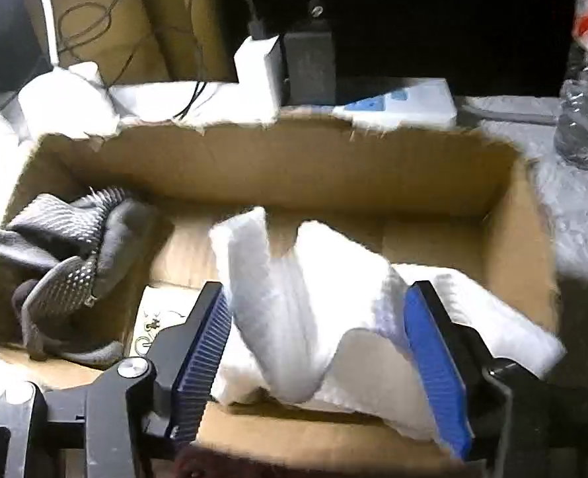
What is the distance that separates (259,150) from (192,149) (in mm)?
40

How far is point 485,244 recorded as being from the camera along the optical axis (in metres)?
0.22

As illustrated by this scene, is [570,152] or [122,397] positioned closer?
[122,397]

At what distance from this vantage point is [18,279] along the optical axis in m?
0.19

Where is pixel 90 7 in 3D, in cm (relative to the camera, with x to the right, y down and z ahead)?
(-26.5, -28.0, 40.7)

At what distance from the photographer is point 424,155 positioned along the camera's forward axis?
20.0 cm

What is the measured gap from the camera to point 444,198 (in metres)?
0.22

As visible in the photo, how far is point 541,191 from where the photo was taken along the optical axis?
0.26m

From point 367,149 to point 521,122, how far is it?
0.716ft

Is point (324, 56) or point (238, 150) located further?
point (324, 56)

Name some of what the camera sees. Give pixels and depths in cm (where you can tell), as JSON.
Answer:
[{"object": "grey glove", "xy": [79, 253], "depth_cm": 20.7}, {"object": "white folded cloth", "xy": [317, 313]}, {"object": "cardboard box", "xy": [456, 174], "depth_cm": 20.7}]

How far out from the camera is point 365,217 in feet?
0.80

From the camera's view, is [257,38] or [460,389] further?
[257,38]

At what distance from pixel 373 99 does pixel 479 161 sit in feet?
0.50

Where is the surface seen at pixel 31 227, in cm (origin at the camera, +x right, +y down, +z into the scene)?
(-14.7, -0.1, 19.4)

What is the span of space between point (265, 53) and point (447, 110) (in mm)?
154

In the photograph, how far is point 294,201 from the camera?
0.25m

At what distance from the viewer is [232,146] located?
0.706 feet
